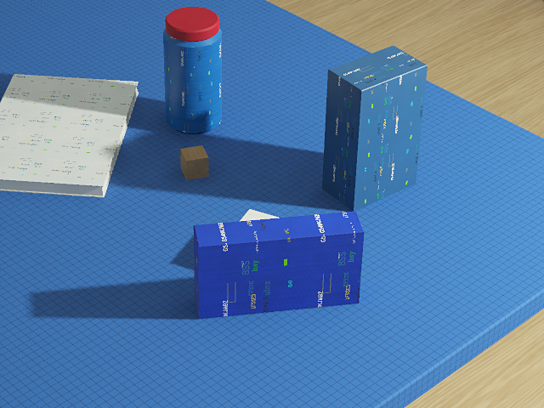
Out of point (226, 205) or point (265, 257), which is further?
point (226, 205)

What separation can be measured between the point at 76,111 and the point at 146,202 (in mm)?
197

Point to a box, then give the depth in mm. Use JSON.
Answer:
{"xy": [373, 127], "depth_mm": 1490}

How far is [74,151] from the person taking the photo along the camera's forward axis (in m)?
1.602

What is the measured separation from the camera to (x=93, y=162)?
5.196ft

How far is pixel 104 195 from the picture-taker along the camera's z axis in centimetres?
155.7

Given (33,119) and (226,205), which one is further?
(33,119)

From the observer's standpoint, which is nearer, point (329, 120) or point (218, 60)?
point (329, 120)

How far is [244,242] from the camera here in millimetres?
1335

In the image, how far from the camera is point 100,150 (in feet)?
5.265

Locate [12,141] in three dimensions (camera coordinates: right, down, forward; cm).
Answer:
(-31.1, -7.5, 161.7)

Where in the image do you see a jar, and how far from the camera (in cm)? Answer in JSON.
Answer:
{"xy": [193, 70], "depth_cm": 160.8}

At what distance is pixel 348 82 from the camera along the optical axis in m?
1.463

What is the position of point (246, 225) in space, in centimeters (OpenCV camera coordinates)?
(-2.5, 2.2, 135.7)

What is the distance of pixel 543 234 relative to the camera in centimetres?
151.4

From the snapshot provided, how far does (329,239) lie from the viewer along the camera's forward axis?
1.351 m

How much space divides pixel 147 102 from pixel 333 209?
1.065ft

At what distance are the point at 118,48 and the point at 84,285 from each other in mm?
512

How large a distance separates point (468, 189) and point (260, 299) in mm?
336
